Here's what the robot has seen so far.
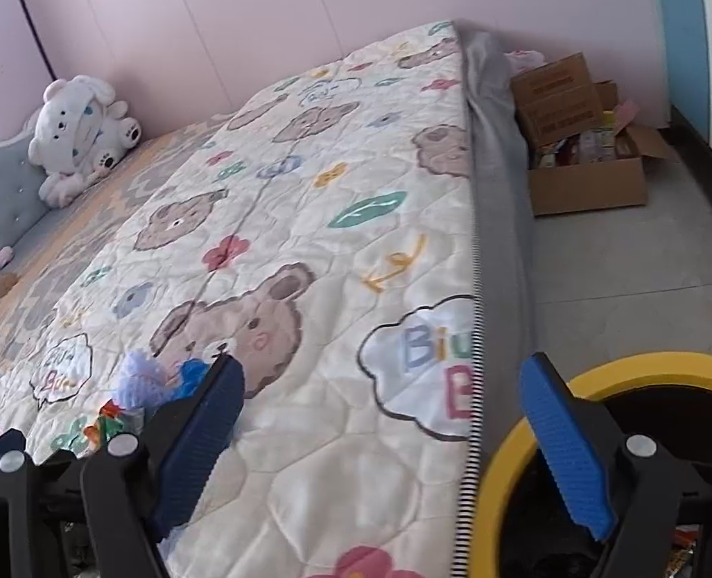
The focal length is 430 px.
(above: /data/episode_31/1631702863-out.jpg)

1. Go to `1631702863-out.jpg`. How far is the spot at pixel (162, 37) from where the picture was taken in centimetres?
Roughly 158.0 cm.
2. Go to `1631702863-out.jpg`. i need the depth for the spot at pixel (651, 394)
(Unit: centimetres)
27.5 cm from the camera.
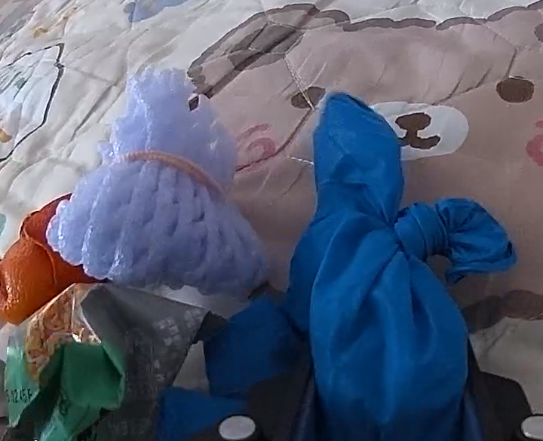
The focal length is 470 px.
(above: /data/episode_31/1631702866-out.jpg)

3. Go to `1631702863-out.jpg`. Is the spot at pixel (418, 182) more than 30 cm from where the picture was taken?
yes
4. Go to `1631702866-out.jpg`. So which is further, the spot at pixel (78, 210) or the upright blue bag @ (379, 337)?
The spot at pixel (78, 210) is the farther one.
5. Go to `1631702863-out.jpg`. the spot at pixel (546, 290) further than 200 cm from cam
no
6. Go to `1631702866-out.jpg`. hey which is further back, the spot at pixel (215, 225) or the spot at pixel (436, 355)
The spot at pixel (215, 225) is further.
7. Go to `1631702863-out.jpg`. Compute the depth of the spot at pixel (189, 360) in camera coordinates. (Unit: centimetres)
Around 44.8 cm.
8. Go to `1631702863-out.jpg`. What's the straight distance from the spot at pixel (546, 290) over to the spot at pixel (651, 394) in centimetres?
84.3 cm
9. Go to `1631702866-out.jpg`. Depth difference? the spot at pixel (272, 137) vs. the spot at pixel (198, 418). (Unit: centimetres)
The spot at pixel (272, 137) is farther by 8.5 cm.
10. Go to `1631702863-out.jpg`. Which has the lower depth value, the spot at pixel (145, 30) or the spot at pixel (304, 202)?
The spot at pixel (304, 202), I think.
